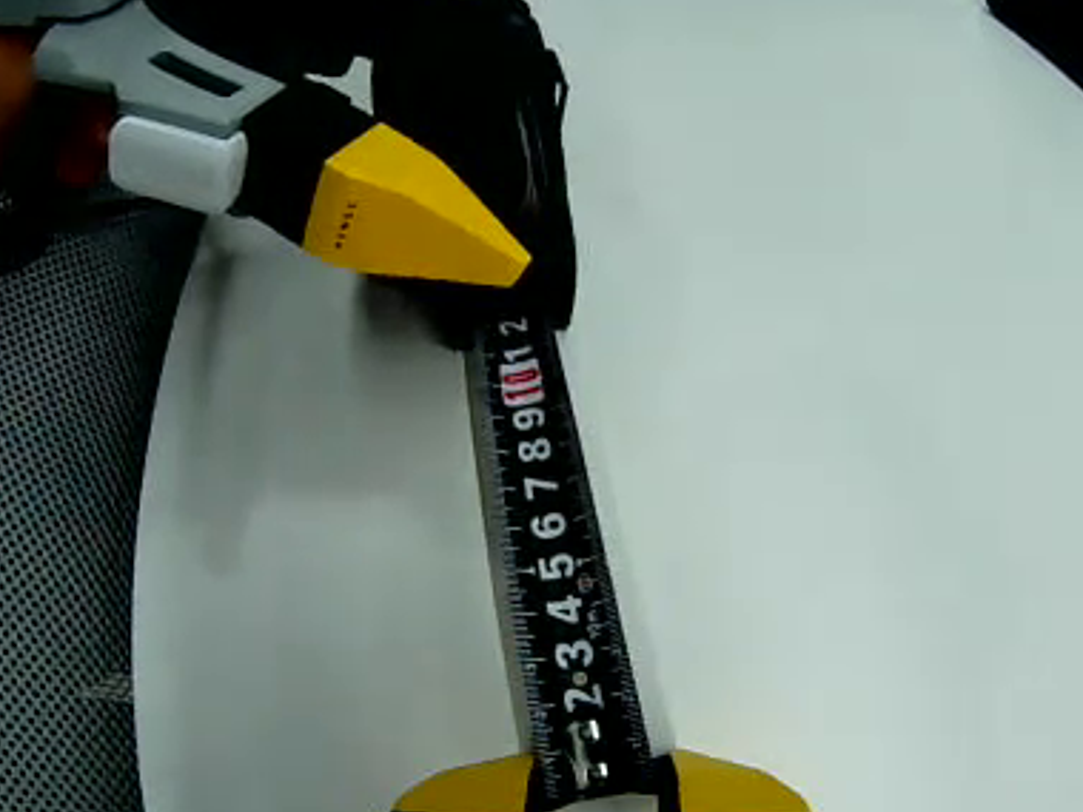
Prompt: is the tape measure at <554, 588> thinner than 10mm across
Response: no

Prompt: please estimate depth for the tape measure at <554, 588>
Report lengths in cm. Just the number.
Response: 12

